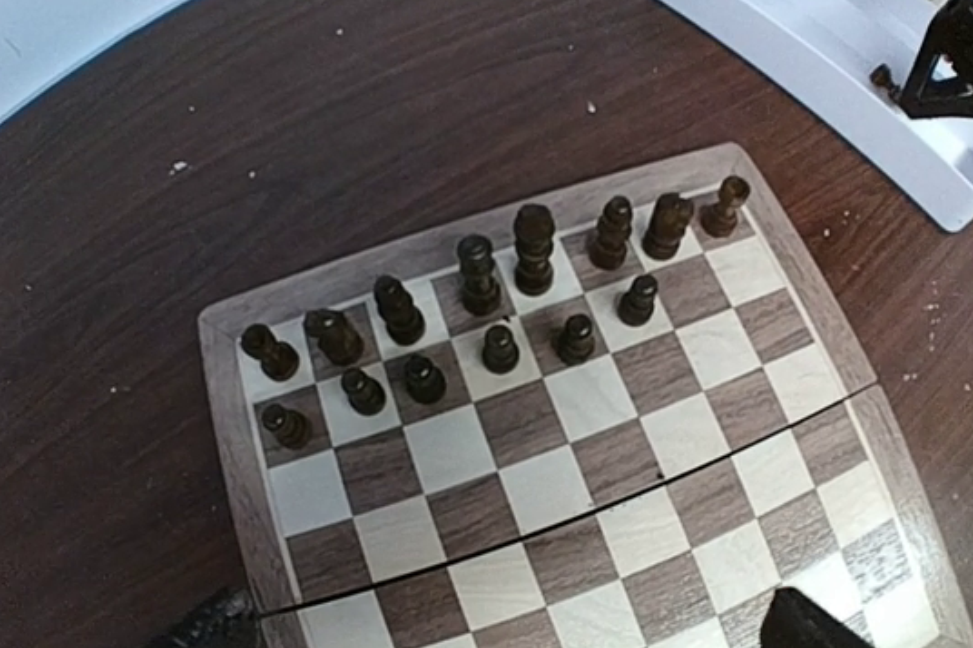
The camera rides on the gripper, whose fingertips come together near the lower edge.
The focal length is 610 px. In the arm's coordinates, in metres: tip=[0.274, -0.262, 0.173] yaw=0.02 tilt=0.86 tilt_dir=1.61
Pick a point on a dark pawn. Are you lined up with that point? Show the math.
Dark pawn: at (398, 309)
Spot straight below the gripper: (520, 602)
Error right in the picture ≈ -0.047 m
Error up in the picture ≈ 0.110 m
Picture right, in the arm's axes = (cos(yaw), sin(yaw)) = (cos(0.02), sin(0.02)) = (1.000, 0.020)
Picture up, in the arm's axes = (-sin(yaw), cos(yaw)) = (-0.020, 1.000)
Move = error right × picture right + error up × picture up = -0.047 × (1.000, 0.020) + 0.110 × (-0.020, 1.000) = (-0.049, 0.109) m
Goal = tip + move = (0.274, -0.262) + (-0.049, 0.109) = (0.225, -0.153) m
Distance to move = √((-0.049)² + 0.109²) = 0.120 m
Lined up (within 0.02 m)? 0.120 ≥ 0.02, so no
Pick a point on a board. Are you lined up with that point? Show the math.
Board: at (563, 541)
Spot straight below the gripper: (520, 602)
Error right in the picture ≈ 0.016 m
Error up in the picture ≈ 0.025 m
Picture right, in the arm's axes = (cos(yaw), sin(yaw)) = (cos(0.02), sin(0.02)) = (1.000, 0.020)
Picture up, in the arm's axes = (-sin(yaw), cos(yaw)) = (-0.020, 1.000)
Move = error right × picture right + error up × picture up = 0.016 × (1.000, 0.020) + 0.025 × (-0.020, 1.000) = (0.015, 0.025) m
Goal = tip + move = (0.274, -0.262) + (0.015, 0.025) = (0.289, -0.237) m
Distance to move = √(0.015² + 0.025²) = 0.029 m
Lined up (within 0.02 m)? 0.029 ≥ 0.02, so no
